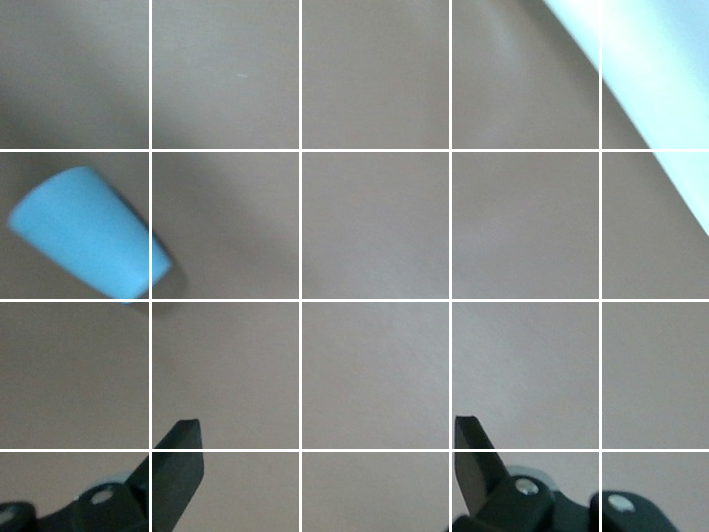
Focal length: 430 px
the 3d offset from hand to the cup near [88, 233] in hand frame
It's 19.3 centimeters left, 6.7 centimeters up and 17.3 centimeters forward.
